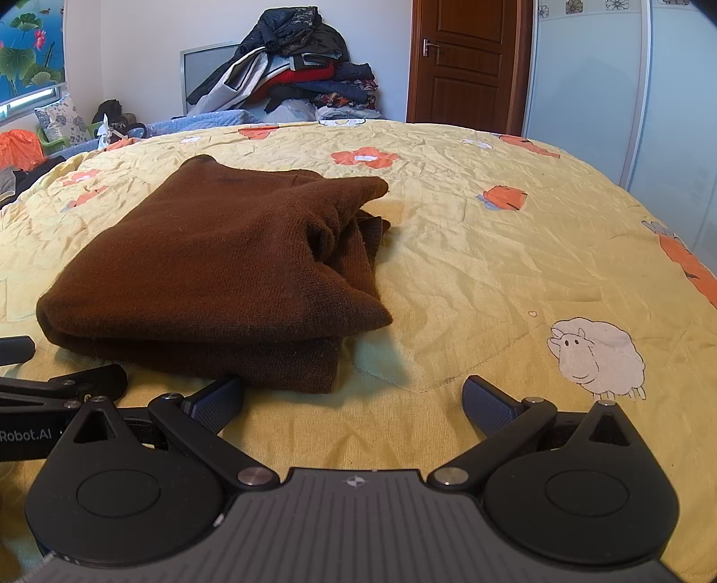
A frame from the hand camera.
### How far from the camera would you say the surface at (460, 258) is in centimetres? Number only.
23.3

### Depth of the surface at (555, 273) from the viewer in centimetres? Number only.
22.1

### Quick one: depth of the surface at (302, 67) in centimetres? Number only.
162.2

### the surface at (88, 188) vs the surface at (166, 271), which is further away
surface at (88, 188)

